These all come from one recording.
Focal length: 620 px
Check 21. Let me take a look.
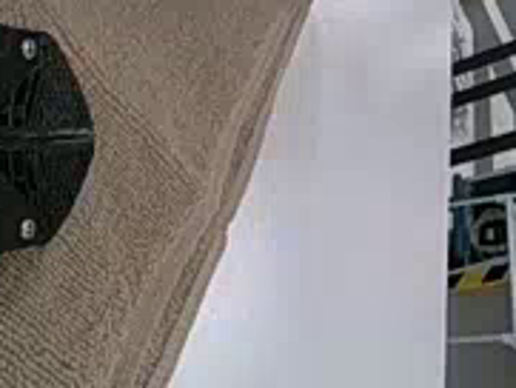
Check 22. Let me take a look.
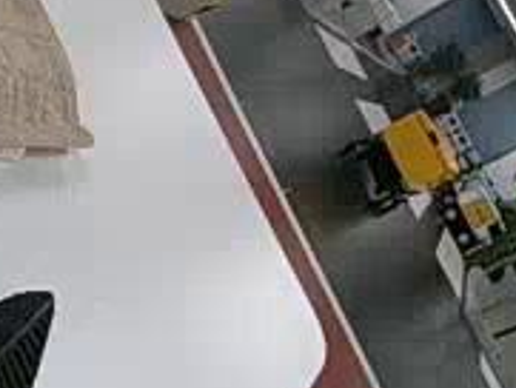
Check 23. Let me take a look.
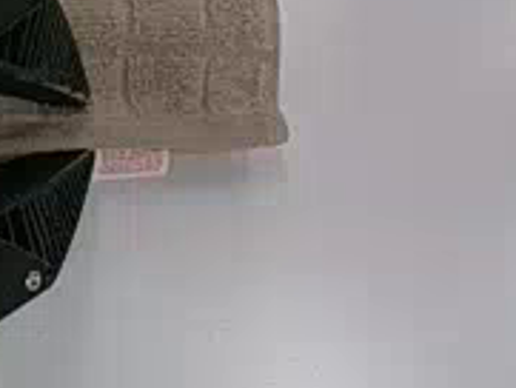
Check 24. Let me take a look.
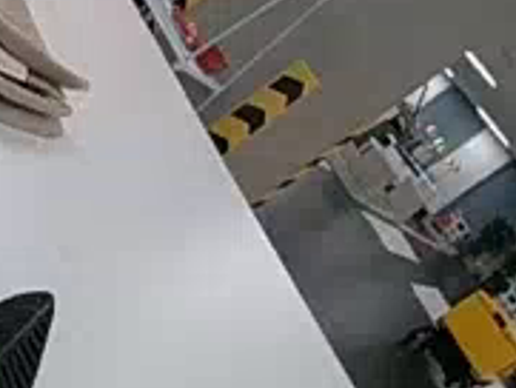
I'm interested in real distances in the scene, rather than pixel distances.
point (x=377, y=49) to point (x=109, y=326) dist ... 2284 mm
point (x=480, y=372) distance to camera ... 4492 mm
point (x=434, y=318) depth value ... 6797 mm
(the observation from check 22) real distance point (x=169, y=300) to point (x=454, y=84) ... 10765 mm
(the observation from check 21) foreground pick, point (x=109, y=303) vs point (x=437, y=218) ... Point (x=109, y=303)
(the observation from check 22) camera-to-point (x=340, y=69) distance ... 6950 mm
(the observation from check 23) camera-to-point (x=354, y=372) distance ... 259 mm
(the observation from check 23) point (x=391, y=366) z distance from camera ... 271 mm
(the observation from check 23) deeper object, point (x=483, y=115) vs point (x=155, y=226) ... Point (x=483, y=115)
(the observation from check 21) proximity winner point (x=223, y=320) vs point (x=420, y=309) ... Point (x=223, y=320)
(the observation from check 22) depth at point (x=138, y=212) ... 414 mm
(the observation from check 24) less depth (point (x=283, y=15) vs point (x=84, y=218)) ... Point (x=84, y=218)
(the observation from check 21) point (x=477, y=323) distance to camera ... 2257 mm
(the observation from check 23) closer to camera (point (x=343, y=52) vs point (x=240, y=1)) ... Point (x=240, y=1)
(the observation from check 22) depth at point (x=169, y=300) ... 398 mm
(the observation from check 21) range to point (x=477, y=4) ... 5122 mm
